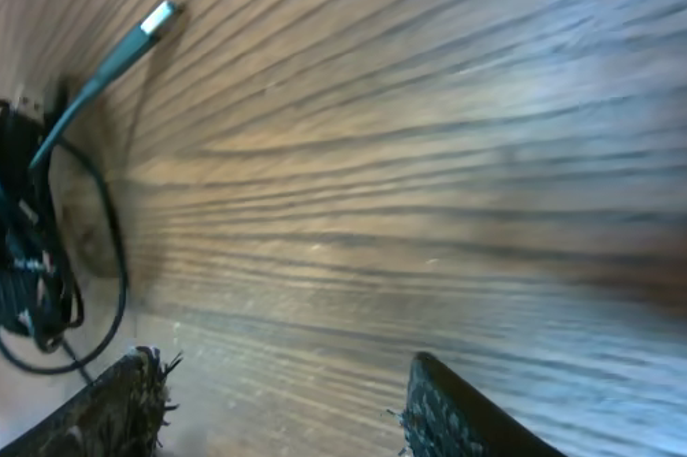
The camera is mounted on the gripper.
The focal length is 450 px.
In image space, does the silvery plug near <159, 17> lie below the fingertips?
no
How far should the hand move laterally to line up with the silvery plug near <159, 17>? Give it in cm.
5.3 to the left
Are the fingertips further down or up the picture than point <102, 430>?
up
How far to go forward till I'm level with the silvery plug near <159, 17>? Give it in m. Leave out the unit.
0.121
